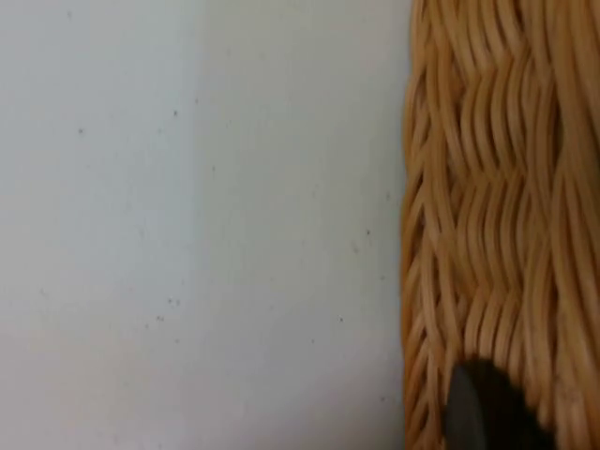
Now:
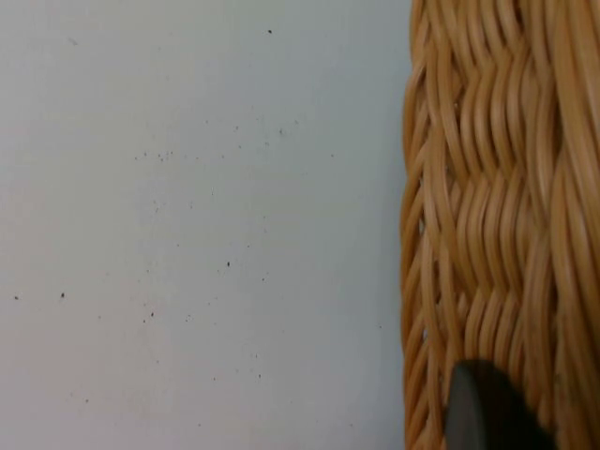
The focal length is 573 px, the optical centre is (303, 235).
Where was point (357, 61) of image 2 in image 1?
[248, 236]
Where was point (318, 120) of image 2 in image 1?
[171, 398]
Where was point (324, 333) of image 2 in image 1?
out of view
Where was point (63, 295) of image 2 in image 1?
out of view
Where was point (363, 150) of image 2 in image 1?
[282, 404]
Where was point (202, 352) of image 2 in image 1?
out of view
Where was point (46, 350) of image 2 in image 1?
out of view
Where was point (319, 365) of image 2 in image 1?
out of view
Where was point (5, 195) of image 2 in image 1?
out of view
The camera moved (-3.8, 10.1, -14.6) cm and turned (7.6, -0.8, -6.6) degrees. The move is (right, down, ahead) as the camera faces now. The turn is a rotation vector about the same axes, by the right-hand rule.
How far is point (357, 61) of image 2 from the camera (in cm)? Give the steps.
Match in image 1: (248, 236)
Lens distortion: small
Corrected for the turn = (248, 236) rotated by (-7.6, 0.8, 6.6) degrees = (251, 306)
Parallax in y = 306 - 61 = 245 px
Pixels from centre = 306 - 235 = 71 px
Depth = (focal length * move down - pixels from centre * move ahead) / parallax = (573 * 10.1 - 71 * (-14.6)) / 245 = (5787.3 - (-1036.6)) / 245 = 6823.9 / 245 = 27.9 cm
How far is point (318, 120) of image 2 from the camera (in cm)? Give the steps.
Match in image 1: (171, 398)
Lens distortion: small
Corrected for the turn = (171, 398) rotated by (-7.6, 0.8, 6.6) degrees = (150, 466)
Parallax in y = 466 - 120 = 346 px
Pixels from centre = 466 - 235 = 231 px
Depth = (focal length * move down - pixels from centre * move ahead) / parallax = (573 * 10.1 - 231 * (-14.6)) / 346 = (5787.3 - (-3372.6)) / 346 = 9159.9 / 346 = 26.5 cm
